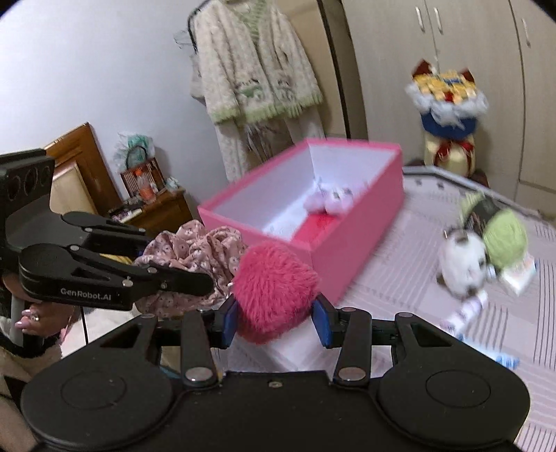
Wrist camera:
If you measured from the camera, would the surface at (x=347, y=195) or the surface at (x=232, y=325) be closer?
the surface at (x=232, y=325)
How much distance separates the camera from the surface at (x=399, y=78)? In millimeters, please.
784 mm
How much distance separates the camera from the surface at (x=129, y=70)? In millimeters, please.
1074 mm
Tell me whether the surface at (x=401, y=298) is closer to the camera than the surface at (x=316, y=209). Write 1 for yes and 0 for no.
1
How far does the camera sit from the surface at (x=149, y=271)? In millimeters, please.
159 mm
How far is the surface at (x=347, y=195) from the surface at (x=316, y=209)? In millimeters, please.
62 mm
